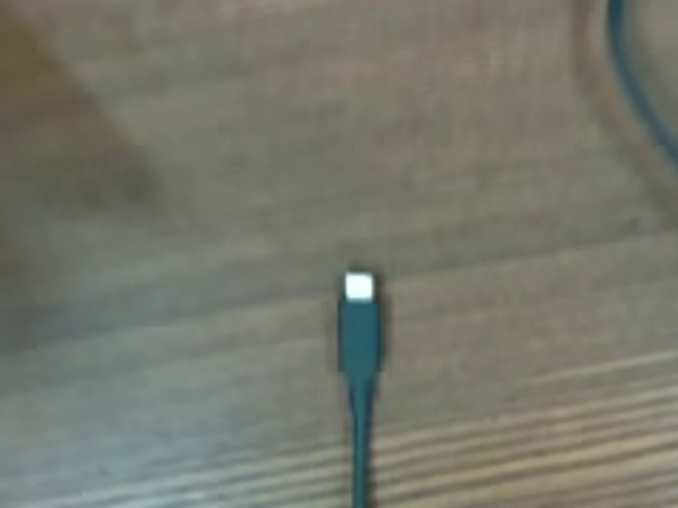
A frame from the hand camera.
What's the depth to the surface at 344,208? 26.2 cm.
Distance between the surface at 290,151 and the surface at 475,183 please 5.2 cm.
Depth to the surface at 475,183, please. 25.8 cm.
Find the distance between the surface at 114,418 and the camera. 27.8 cm.
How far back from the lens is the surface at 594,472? 27.4 cm.
